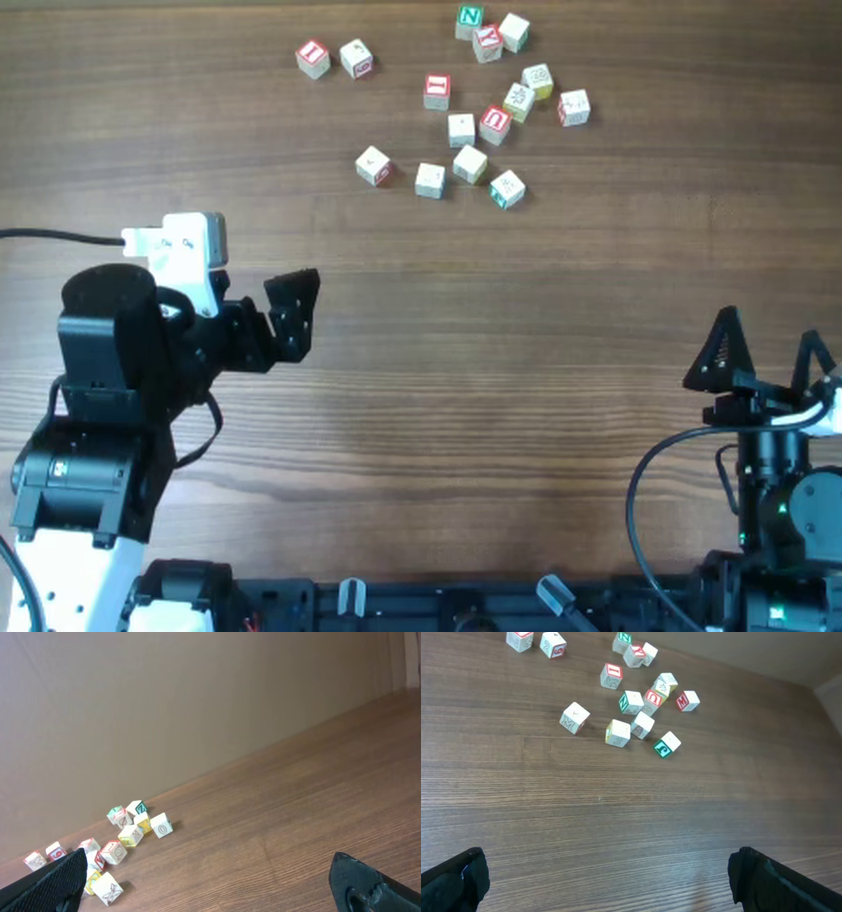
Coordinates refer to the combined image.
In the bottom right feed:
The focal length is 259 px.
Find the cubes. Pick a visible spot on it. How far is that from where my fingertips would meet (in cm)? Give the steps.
Where the fingertips would meet: at (611, 861), depth ≈ 9.5 cm
Cubes: at (631, 703), depth ≈ 43.2 cm
Forward = object depth - fingertip depth = 43.2 - 9.5 = 33.7 cm
Right of the fingertips ≈ 3.2 cm
Down from the fingertips ≈ -14.5 cm
Straight-line distance = sqrt(forward^2 + right^2 + down^2) = sqrt(33.7^2 + 3.2^2 + (-14.5)^2) = 36.8 cm
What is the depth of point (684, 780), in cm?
44.4
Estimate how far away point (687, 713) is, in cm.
52.8
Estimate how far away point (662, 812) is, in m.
0.397
